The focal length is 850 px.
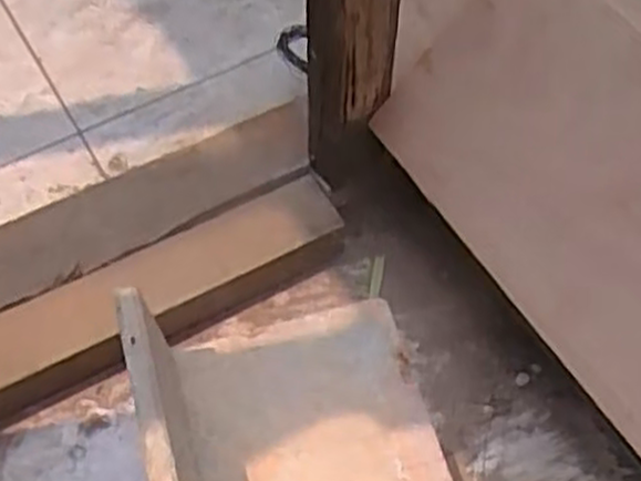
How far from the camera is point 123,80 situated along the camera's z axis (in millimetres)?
967

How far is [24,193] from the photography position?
0.86 metres

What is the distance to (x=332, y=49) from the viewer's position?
0.68m

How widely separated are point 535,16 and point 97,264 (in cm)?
42.7

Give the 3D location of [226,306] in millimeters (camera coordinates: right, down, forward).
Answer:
(-87, 61, 781)

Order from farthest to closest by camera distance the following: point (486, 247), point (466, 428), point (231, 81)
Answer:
point (231, 81) > point (466, 428) > point (486, 247)

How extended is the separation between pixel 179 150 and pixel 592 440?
47.8 centimetres

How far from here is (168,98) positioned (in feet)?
3.06

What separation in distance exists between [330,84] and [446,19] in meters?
0.11

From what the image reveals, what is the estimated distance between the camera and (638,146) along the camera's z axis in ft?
1.92

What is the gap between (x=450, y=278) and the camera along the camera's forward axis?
0.81m

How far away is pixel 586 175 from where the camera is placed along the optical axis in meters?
0.61

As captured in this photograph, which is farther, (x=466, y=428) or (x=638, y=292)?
(x=466, y=428)

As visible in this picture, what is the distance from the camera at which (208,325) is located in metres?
0.78

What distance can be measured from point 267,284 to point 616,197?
331 millimetres

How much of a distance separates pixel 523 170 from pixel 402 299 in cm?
22.3

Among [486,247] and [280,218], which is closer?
[486,247]

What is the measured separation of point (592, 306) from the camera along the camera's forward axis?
24.09 inches

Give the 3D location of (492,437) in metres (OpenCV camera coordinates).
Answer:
(0.149, 0.171, 0.728)

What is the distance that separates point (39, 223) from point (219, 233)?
170 mm

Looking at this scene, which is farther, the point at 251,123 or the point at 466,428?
the point at 251,123

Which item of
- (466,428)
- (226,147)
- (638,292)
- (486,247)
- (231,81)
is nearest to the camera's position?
(638,292)

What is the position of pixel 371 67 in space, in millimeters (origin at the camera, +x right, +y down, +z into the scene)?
(41, -139, 687)
